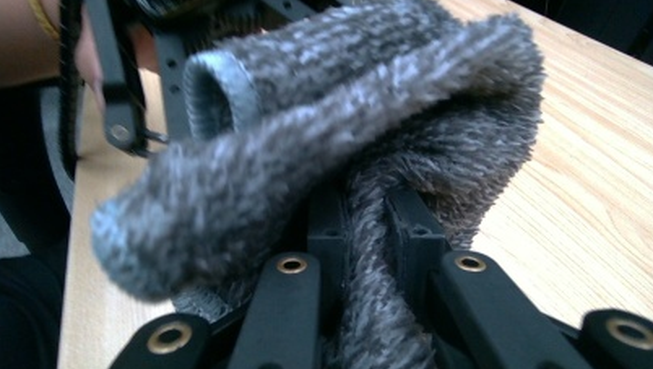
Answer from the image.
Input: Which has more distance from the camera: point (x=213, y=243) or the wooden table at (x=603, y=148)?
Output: As for the wooden table at (x=603, y=148) and point (x=213, y=243), the farther away is the wooden table at (x=603, y=148).
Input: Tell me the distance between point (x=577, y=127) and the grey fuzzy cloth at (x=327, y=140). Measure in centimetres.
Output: As the crow flies, point (x=577, y=127) to the grey fuzzy cloth at (x=327, y=140) is 33.9 cm.
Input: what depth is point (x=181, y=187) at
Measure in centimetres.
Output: Relative to the camera, point (x=181, y=187) sits at a depth of 7.1 cm.
